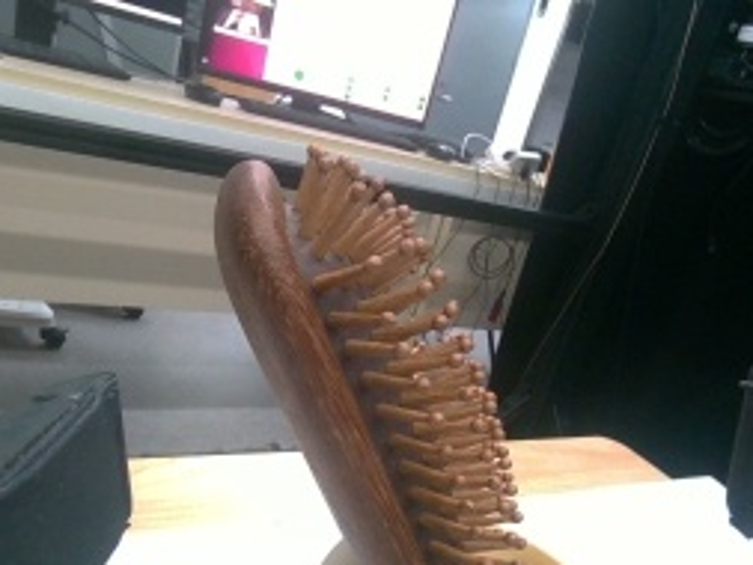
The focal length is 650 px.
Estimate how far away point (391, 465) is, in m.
0.125
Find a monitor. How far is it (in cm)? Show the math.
Pixel: (343, 55)
Edge pixels: (200, 63), (439, 63)
Size in the image = 439 − 200 = 239 px
Physical size ≈ 61.2 cm
Distance from the camera = focal length × physical size / size in the image = 650 × 61.2 / 239 = 166.4 cm
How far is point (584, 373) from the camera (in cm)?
145.0
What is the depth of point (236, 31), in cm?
151.0
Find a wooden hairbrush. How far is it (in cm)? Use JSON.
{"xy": [331, 275], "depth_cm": 11.0}
